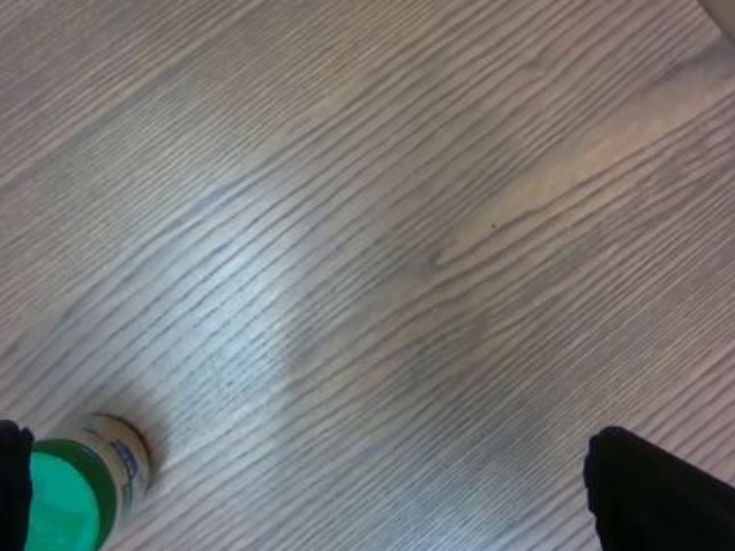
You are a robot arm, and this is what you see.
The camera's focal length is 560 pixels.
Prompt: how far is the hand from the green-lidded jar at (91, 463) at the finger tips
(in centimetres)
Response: around 22.4 centimetres

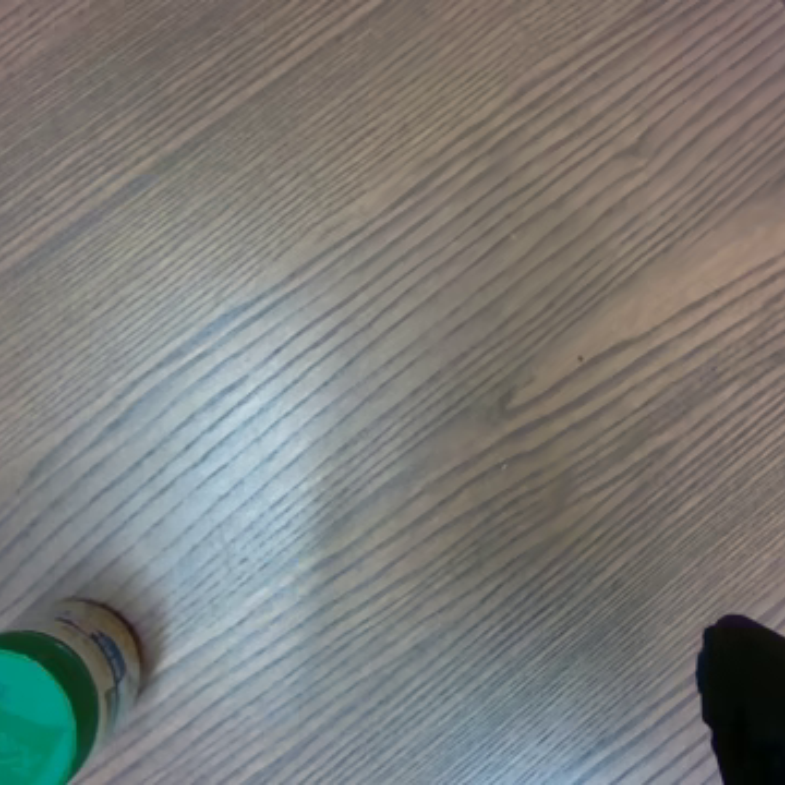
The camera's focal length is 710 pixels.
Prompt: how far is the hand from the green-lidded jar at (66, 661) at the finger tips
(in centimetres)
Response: around 22.4 centimetres

